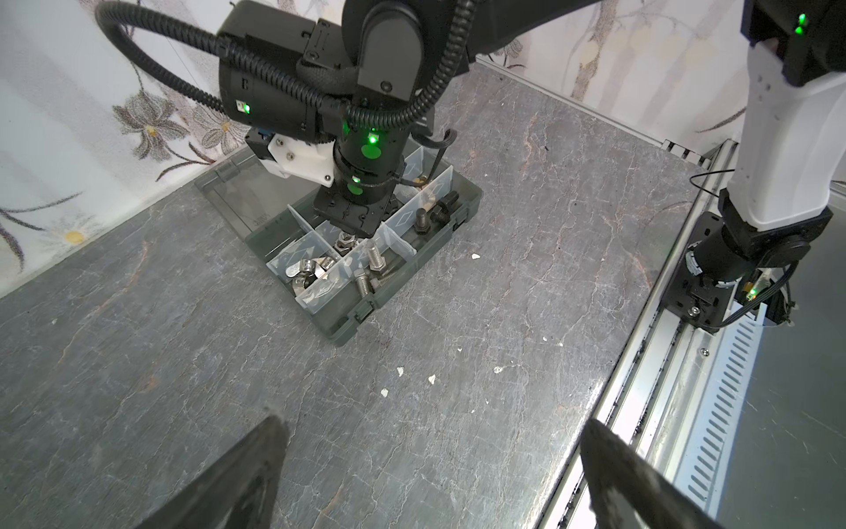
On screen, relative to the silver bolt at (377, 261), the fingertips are lower.
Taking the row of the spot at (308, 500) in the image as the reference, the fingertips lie above it.
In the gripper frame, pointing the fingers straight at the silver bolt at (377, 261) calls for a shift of 74 mm left and 101 mm down.
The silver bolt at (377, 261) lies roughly 338 mm from the fingertips.
